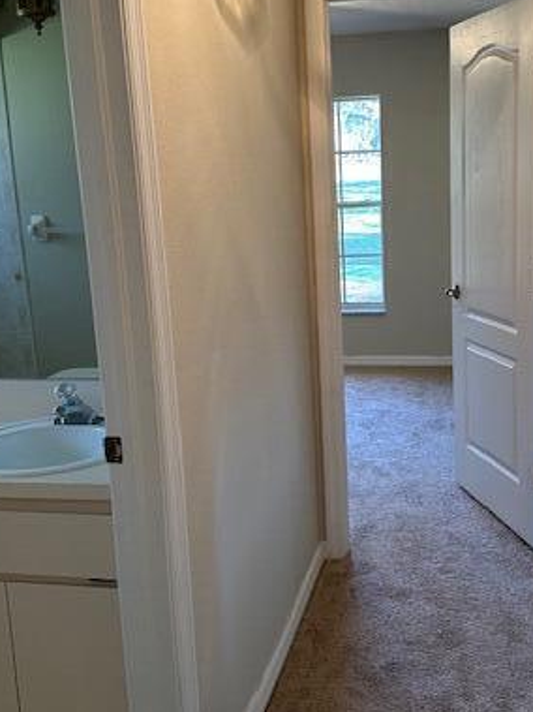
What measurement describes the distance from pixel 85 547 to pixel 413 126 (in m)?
4.66

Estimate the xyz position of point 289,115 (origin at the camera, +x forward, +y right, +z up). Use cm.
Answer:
(266, 8, 82)

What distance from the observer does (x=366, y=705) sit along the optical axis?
2275mm

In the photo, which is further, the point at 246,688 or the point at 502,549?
the point at 502,549

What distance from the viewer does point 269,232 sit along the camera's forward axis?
7.92ft

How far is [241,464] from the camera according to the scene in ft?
7.07

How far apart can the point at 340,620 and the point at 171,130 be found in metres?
1.79

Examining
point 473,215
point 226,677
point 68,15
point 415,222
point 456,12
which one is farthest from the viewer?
point 415,222

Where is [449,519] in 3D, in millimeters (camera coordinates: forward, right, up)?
(3417, 801, -713)

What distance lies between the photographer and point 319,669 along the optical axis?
246 centimetres

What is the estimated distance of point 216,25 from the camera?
1955 millimetres

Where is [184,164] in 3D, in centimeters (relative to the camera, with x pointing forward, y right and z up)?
(175, -18, 42)

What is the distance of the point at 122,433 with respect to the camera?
1631 millimetres

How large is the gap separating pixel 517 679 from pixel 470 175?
193 cm

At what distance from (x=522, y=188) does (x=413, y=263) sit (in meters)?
3.13

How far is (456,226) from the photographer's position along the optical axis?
3356 millimetres

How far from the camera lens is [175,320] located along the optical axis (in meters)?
1.71

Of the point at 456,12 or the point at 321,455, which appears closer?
the point at 321,455

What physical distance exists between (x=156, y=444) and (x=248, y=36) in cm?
123

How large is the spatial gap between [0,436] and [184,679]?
2.85ft

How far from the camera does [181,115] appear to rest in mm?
1733

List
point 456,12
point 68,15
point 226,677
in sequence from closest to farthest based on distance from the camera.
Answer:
point 68,15 → point 226,677 → point 456,12

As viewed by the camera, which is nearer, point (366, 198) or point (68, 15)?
point (68, 15)
